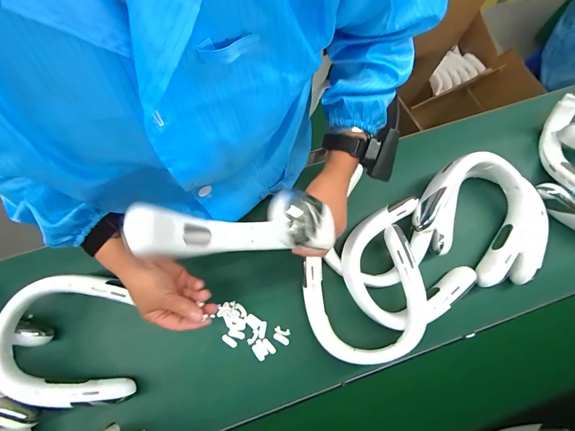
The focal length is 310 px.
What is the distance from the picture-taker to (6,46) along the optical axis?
0.17m

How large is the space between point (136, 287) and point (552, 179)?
726 mm

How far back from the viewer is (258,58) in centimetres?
22.7

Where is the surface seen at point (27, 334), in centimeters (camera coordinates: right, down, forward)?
(-42.4, 19.4, 51.1)

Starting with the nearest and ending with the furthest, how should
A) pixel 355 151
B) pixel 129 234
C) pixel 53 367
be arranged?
pixel 129 234 → pixel 355 151 → pixel 53 367

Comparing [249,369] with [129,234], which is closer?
[129,234]

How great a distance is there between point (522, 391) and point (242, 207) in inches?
33.09

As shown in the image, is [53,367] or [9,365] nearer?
[9,365]

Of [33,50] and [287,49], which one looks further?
[287,49]

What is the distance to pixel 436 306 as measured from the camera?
1.670 ft

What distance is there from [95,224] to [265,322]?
0.31m

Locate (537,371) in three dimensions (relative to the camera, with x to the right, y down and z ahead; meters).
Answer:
(0.601, 0.376, 0.754)

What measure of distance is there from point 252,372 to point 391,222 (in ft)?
1.30

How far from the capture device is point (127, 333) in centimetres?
60.3

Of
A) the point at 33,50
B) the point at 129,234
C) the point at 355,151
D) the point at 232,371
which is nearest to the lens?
the point at 33,50

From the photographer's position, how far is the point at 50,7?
15.9 centimetres

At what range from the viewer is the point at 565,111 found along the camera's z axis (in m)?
0.59

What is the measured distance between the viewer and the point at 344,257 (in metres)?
0.52

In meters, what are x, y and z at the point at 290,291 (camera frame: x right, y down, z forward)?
(0.006, 0.141, 0.584)

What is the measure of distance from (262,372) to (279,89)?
55.4cm

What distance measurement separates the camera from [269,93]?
26.2cm

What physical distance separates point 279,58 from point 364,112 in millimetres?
202

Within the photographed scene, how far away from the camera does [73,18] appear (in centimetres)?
16.6
